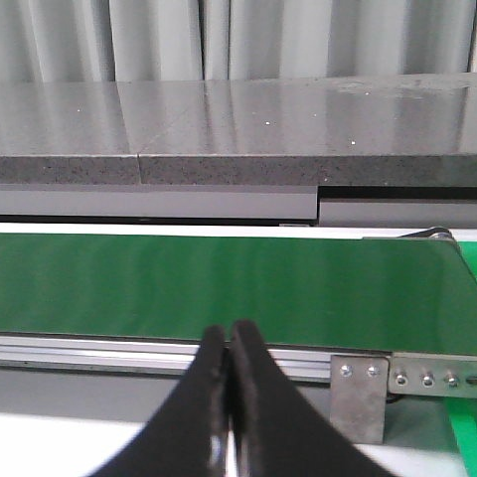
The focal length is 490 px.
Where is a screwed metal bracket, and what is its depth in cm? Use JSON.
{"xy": [358, 377], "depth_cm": 29.8}
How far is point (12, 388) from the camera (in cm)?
38.2
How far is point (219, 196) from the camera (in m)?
0.624
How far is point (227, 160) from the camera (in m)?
0.588
